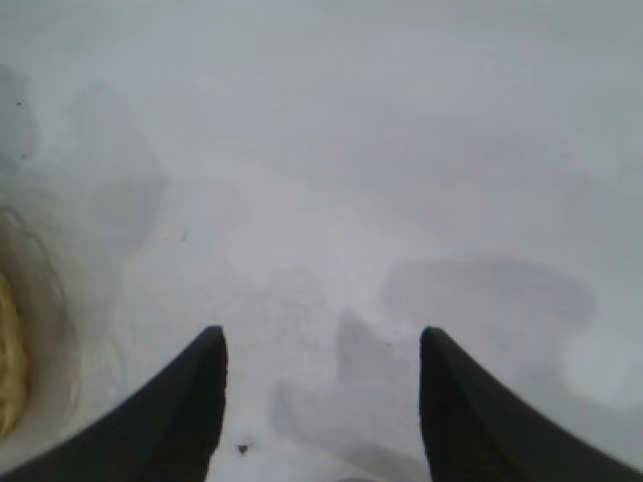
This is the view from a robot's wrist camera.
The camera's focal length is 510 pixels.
1. Does the surface at (x=103, y=455) sit beyond the 2 inches mark from the camera? Answer yes or no.
Yes
2. The surface at (x=551, y=321) or the surface at (x=129, y=33): which one is farther away from the camera? Reply in plain English.
Between the surface at (x=551, y=321) and the surface at (x=129, y=33), the object deeper in the scene is the surface at (x=129, y=33).
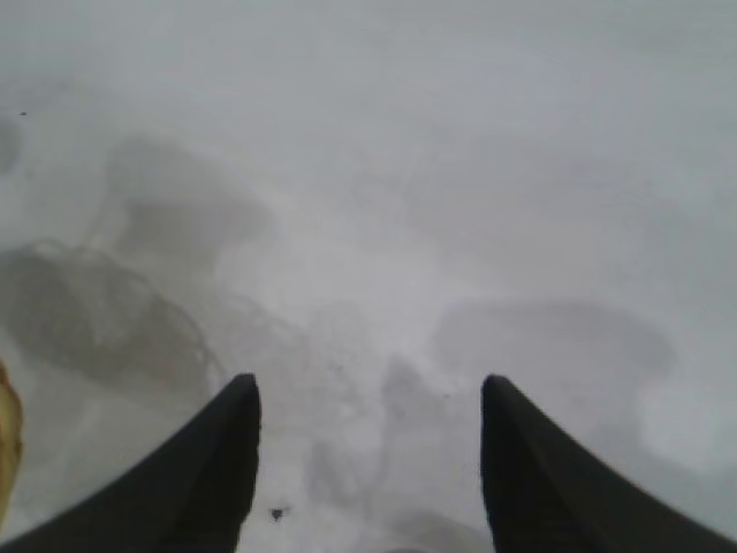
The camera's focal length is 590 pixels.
3. Does the surface at (x=685, y=335) sit beyond the 6 inches mark from the camera? Answer yes or no.
Yes
4. The surface at (x=666, y=319) or the surface at (x=223, y=524): which one is farther away from the camera? Reply in plain English.
Between the surface at (x=666, y=319) and the surface at (x=223, y=524), the object deeper in the scene is the surface at (x=666, y=319).
